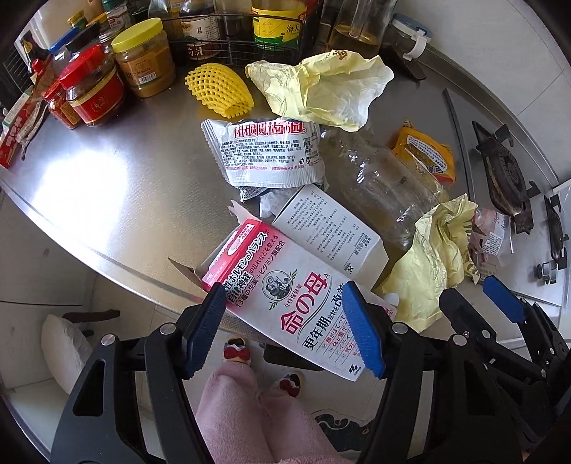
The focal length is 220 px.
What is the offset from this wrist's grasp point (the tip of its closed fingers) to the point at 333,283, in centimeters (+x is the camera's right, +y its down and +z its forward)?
(3.0, -0.1, 0.1)

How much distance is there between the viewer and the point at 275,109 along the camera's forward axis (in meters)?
0.208

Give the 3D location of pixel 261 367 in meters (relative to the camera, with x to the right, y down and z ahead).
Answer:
(-0.113, 0.636, 0.868)

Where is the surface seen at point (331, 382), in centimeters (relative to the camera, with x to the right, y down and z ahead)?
(22.3, 75.1, 87.4)

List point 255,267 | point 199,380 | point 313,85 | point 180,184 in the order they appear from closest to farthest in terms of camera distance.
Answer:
point 255,267 < point 313,85 < point 180,184 < point 199,380

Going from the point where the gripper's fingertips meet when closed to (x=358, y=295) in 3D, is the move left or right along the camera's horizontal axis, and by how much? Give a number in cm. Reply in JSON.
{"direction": "right", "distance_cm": 3.5}

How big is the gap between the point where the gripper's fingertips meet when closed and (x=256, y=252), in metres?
0.027

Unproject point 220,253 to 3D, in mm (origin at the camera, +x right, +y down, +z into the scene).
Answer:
(-44, 16, 142)

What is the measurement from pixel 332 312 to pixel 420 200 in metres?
0.120

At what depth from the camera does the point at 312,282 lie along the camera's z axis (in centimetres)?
13.1

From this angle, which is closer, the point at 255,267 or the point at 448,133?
the point at 255,267

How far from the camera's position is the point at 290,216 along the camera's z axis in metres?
0.152

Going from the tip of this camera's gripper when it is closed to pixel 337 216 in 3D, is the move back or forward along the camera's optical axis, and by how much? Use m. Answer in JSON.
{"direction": "forward", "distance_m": 0.024}

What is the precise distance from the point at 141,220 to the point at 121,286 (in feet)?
0.231

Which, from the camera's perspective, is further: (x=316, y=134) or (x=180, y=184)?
(x=180, y=184)

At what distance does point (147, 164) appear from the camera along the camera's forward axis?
20.1cm

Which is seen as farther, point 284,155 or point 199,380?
point 199,380

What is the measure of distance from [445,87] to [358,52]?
0.267 m

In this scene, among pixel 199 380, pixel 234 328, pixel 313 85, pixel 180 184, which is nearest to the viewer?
pixel 313 85

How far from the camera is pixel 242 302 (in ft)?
0.405

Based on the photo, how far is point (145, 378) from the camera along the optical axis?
78.5 cm

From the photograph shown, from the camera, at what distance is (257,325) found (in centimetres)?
12.0

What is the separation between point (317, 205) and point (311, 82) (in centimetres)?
10.3

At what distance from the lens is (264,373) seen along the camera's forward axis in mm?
860

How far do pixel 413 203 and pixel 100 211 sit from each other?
0.319m

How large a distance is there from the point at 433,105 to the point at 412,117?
0.295ft

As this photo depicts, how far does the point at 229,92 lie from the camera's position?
0.193 metres
